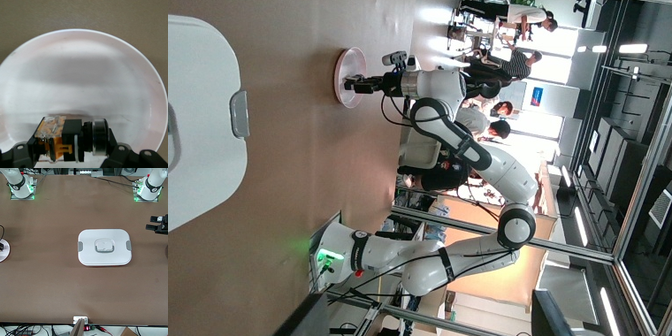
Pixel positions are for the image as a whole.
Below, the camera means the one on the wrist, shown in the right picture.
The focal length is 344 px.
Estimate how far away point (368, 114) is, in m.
1.272
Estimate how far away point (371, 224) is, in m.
1.564
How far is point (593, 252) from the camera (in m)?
1.729
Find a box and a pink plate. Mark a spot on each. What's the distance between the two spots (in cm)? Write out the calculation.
Box: pixel (199, 119), depth ≈ 40.4 cm
Pink plate: pixel (343, 74), depth ≈ 101.3 cm
Difference in the image plane ≈ 22.2 cm
Depth difference = 101.3 - 40.4 = 60.9 cm
Straight-line distance = sqrt(difference in the image plane^2 + depth difference^2) = sqrt(22.2^2 + 60.9^2) = 64.8 cm
